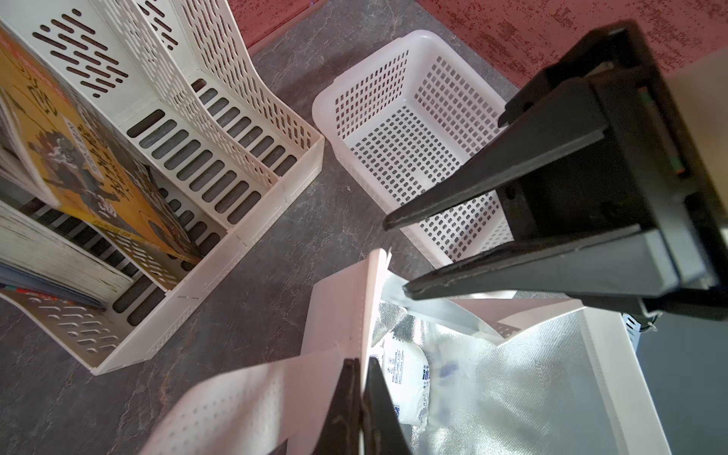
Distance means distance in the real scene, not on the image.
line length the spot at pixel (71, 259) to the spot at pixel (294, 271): 21.9 cm.
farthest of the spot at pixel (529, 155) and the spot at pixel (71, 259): The spot at pixel (71, 259).
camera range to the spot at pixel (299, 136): 37.8 cm.
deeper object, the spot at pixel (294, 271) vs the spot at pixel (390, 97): The spot at pixel (390, 97).
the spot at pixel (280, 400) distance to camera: 9.0 cm.
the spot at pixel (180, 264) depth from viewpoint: 33.4 cm.
